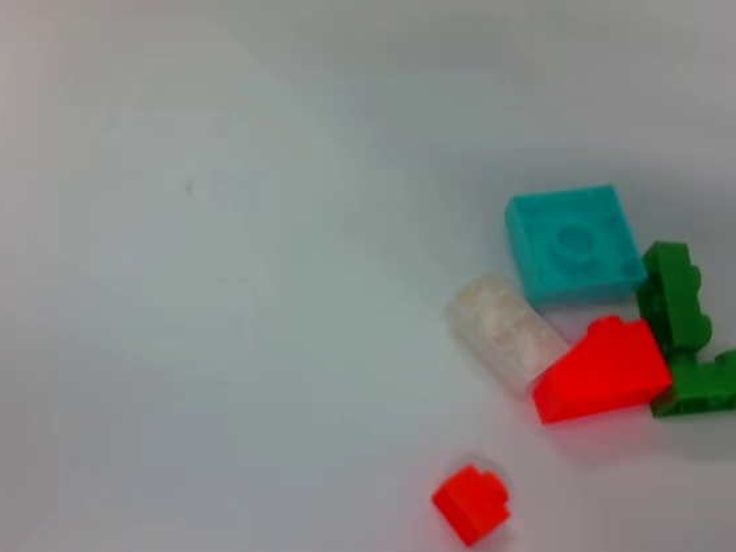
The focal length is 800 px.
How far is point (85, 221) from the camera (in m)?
0.236
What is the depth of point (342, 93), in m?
0.262
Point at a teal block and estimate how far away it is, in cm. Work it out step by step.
Location: (568, 245)
Edges: (512, 255), (635, 241)
Size in the image = sqrt((635 - 512)^2 + (255 - 241)^2) = 124 px
True size: about 3.4 cm
Distance from the camera = focal length * true size / size in the image = 800 * 3.4 / 124 = 21.9 cm
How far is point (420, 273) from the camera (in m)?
0.236
